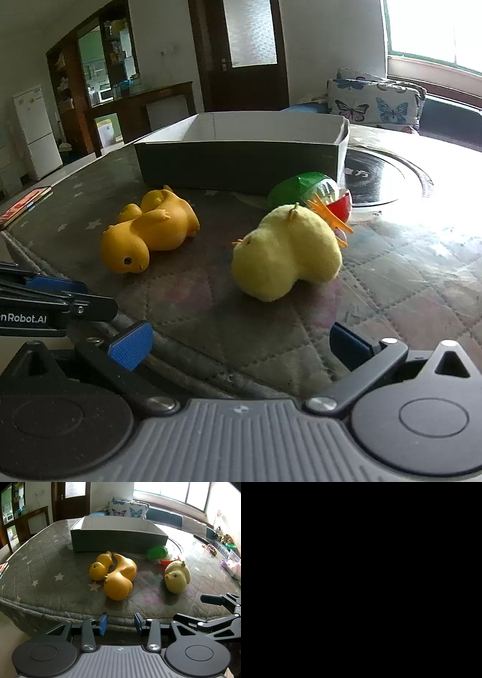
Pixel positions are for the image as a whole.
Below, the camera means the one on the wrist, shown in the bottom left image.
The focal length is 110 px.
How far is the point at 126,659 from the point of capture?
0.166 ft

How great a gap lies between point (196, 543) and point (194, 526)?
1.67 meters

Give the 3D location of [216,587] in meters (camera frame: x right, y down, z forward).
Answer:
(0.305, 0.000, 0.262)

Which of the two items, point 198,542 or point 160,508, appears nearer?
point 198,542

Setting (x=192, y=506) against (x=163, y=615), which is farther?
(x=192, y=506)

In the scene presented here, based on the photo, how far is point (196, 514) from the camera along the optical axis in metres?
1.96

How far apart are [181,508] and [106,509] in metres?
1.89

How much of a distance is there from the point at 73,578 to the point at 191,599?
0.876 ft

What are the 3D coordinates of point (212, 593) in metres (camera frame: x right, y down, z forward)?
(0.260, 0.018, 0.241)

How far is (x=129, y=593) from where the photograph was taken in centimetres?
19.4

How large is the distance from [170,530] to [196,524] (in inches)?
66.93

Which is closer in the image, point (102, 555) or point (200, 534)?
point (102, 555)

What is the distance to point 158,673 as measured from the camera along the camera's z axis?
1.54 inches

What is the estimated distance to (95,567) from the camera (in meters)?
0.21

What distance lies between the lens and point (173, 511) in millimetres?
1827

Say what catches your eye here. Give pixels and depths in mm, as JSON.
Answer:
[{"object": "dark open box", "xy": [118, 540], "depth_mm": 286}, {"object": "yellow plush chick", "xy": [177, 578], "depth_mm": 199}, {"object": "dark remote", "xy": [198, 537], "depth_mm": 626}]

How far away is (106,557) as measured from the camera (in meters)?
0.22

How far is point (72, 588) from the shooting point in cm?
20.8
